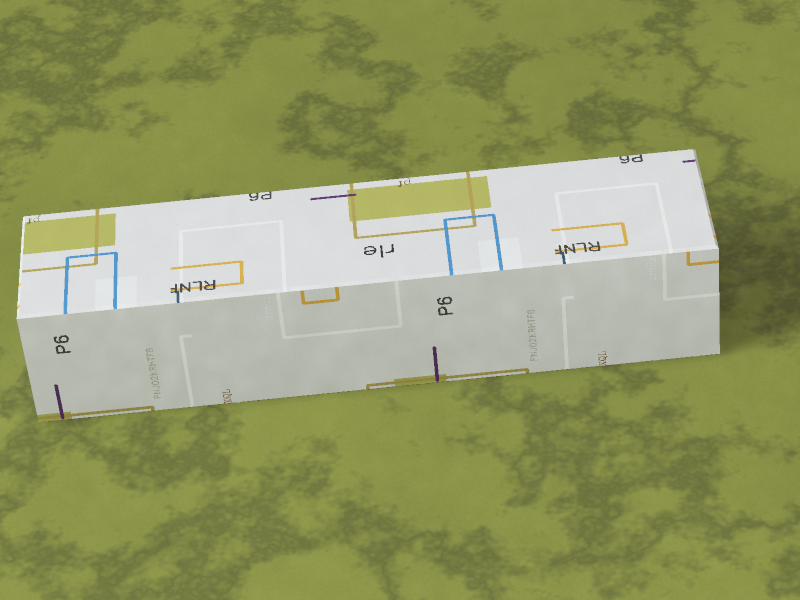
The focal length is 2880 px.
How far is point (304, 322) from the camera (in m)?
0.787
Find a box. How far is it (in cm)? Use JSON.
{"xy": [368, 285], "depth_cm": 78.0}
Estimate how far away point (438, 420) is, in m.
0.793
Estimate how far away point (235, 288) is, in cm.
78.1
